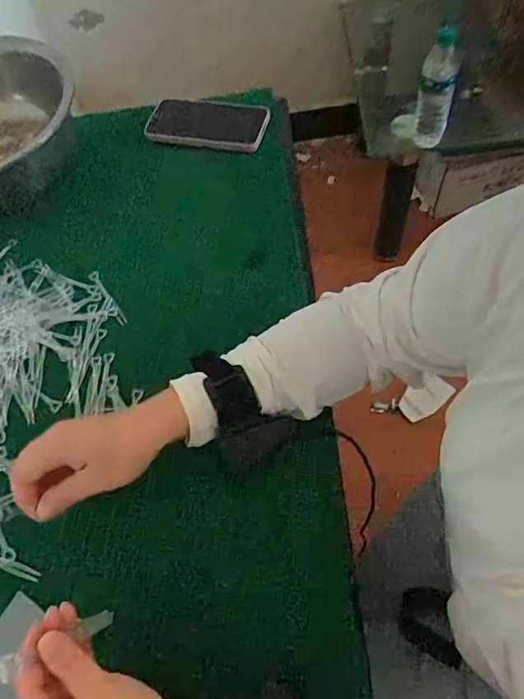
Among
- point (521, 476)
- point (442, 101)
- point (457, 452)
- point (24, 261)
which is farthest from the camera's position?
point (442, 101)

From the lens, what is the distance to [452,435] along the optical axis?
351mm

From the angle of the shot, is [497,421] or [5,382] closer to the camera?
[497,421]

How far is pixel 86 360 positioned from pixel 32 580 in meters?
0.202

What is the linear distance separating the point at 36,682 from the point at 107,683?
42mm

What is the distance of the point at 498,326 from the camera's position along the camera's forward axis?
0.294 meters

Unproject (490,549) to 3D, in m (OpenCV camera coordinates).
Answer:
(0.144, 0.125, 0.312)

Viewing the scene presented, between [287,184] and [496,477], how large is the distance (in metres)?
0.485

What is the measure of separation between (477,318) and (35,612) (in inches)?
15.68

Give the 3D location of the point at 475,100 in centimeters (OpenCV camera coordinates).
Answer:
(45.5, -53.1, 105.9)

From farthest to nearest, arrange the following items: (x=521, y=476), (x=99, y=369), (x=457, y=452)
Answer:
1. (x=99, y=369)
2. (x=457, y=452)
3. (x=521, y=476)

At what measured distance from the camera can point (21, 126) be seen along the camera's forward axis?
680 millimetres

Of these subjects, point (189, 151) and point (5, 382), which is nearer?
point (5, 382)

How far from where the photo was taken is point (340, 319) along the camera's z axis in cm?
42.2

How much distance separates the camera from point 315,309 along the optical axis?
434 millimetres

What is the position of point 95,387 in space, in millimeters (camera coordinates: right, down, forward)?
(-162, 36, 483)

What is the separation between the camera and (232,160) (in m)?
0.650

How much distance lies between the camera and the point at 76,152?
613 millimetres

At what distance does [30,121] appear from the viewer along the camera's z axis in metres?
0.676

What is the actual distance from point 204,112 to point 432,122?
0.562 meters

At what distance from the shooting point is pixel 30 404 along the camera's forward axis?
48.4 centimetres

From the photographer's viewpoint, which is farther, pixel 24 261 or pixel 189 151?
pixel 189 151

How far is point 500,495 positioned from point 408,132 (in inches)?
35.94
